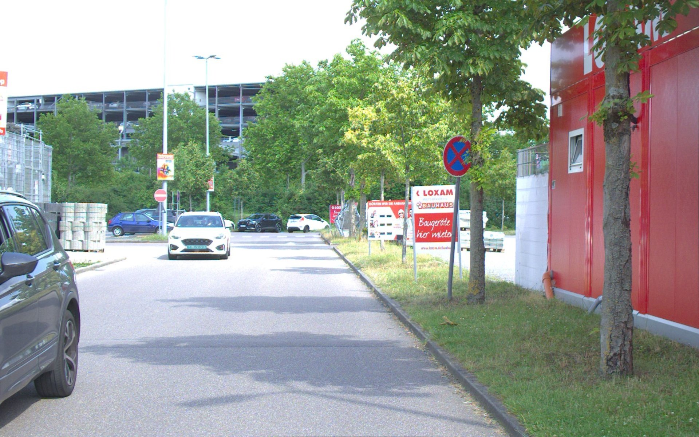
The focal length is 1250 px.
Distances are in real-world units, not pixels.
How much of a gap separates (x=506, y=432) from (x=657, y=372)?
1763 millimetres

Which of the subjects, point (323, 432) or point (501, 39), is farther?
point (501, 39)

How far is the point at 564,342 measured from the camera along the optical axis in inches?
481

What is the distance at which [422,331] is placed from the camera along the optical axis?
15159mm

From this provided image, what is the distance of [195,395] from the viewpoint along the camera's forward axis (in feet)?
33.9

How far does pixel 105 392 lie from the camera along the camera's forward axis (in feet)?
34.4

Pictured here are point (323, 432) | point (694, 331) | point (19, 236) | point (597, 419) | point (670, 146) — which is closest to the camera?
point (597, 419)

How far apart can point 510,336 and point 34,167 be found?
3679 cm

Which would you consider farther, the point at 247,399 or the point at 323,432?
the point at 247,399

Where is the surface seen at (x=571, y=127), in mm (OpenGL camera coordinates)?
(3066, 1179, -17055)

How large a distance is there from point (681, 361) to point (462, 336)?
11.9 feet

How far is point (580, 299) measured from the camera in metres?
16.0

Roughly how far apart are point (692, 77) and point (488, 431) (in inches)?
177

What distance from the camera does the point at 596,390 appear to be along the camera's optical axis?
9.37 metres

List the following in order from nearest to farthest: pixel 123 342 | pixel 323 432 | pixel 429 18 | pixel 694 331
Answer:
pixel 323 432, pixel 694 331, pixel 123 342, pixel 429 18

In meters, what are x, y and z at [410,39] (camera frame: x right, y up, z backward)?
(0.84, 2.29, -16.45)

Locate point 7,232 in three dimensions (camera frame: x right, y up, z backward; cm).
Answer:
(-237, -13, -868)

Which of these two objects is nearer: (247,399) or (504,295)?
(247,399)

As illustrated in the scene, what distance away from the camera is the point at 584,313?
565 inches

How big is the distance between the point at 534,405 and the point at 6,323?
12.3 ft

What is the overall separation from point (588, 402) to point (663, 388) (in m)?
0.63

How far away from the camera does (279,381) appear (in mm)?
11155

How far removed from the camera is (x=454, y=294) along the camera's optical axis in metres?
19.3
